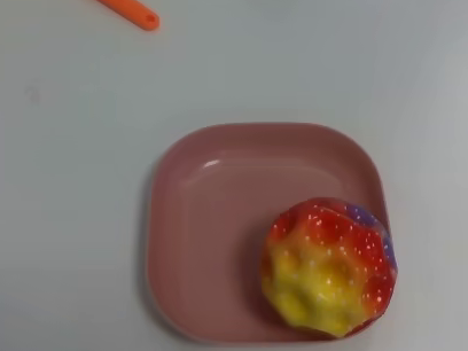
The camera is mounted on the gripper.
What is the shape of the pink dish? Square with rounded corners.
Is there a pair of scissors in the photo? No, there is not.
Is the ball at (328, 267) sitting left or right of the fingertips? right
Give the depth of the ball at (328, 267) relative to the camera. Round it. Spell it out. thirty-two centimetres
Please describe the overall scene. A pink dish rests on a plain, pale surface, with a bumpy, multicoloured ball in its lower right corner. The ball displays red, yellow and purple areas. Part of an orange, stick-like object is visible at the top edge of the photo.
